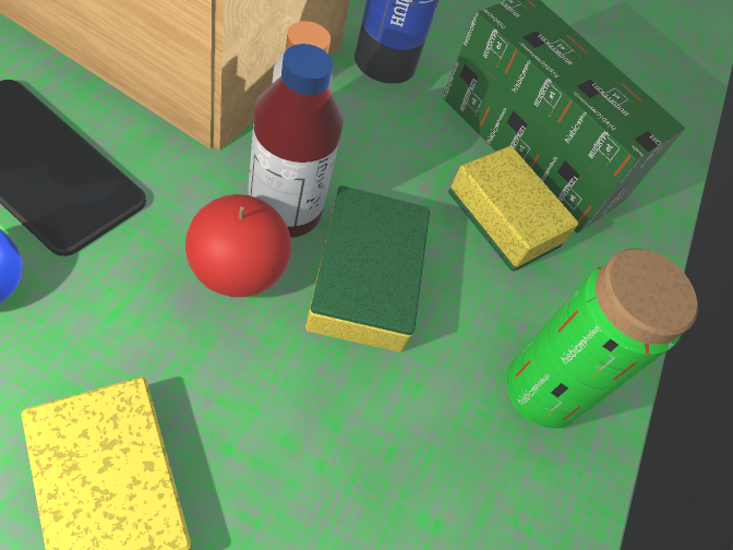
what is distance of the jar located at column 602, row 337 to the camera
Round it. 15 in.
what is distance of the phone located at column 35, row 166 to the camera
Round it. 19 in.
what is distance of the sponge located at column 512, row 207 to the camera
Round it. 21 in.
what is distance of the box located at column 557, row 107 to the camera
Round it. 21 in.
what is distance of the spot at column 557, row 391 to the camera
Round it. 17 in.
